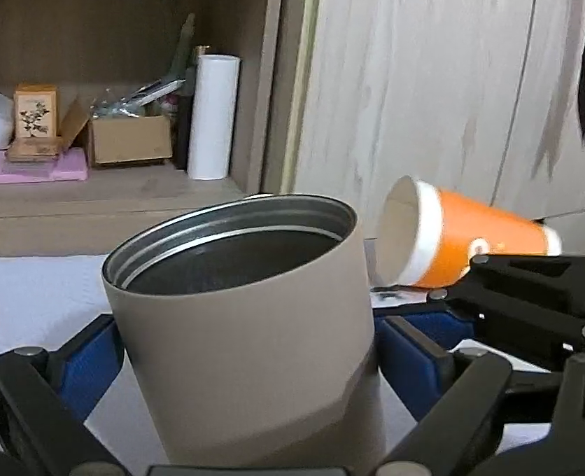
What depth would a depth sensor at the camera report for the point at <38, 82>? 762mm
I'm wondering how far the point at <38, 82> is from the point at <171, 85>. 228mm
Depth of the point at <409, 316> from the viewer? 180mm
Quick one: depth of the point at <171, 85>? 793mm
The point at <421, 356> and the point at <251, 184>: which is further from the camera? the point at <251, 184>
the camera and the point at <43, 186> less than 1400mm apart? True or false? true
